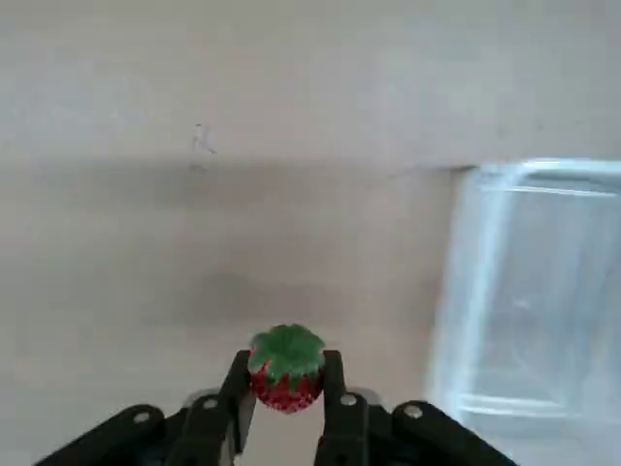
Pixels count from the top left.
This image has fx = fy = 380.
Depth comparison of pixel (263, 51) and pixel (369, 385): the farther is pixel (369, 385).
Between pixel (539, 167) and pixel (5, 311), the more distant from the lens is pixel (5, 311).
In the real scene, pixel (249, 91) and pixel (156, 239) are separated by 12.0 centimetres, point to point.
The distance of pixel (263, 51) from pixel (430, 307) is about 20.4 centimetres.
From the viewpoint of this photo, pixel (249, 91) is 23.7 centimetres away.
